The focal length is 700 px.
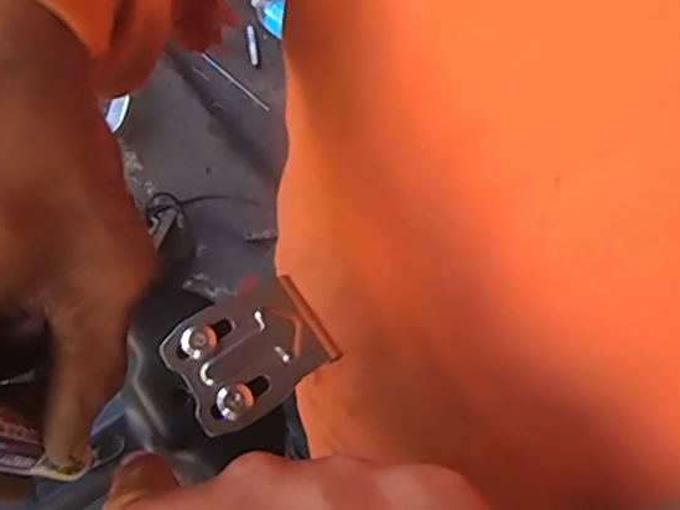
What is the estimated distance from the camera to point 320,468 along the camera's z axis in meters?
0.150

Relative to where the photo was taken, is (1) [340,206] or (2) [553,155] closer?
(2) [553,155]

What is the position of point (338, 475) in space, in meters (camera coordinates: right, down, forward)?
(0.000, 0.046, 0.148)

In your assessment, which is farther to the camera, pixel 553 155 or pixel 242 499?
pixel 553 155

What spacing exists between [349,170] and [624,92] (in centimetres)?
14.7

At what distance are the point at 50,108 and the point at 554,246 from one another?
136 mm

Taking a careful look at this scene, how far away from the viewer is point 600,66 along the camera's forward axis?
16.8 centimetres

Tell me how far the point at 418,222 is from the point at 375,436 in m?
0.151

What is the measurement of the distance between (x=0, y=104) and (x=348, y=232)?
18.6 cm

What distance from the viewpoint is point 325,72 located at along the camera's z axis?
303 mm

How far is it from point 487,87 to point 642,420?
0.349 feet

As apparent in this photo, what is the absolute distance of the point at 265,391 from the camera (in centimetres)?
24.8

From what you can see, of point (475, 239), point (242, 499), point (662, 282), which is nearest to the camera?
point (242, 499)

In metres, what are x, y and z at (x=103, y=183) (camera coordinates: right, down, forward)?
(-0.058, -0.017, 0.168)

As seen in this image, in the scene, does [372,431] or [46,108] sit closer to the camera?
[46,108]

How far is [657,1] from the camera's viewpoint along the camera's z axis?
0.492ft

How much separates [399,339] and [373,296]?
0.022 m

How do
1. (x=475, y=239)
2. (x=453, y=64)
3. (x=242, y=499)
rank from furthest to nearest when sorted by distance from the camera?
1. (x=475, y=239)
2. (x=453, y=64)
3. (x=242, y=499)

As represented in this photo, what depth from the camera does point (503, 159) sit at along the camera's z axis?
20.7 cm

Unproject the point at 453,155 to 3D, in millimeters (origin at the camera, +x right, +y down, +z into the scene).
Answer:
(36, -32, 226)

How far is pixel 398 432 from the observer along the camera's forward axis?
0.342m

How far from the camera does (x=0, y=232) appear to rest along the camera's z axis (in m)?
0.148

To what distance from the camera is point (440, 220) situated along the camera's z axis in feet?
0.809
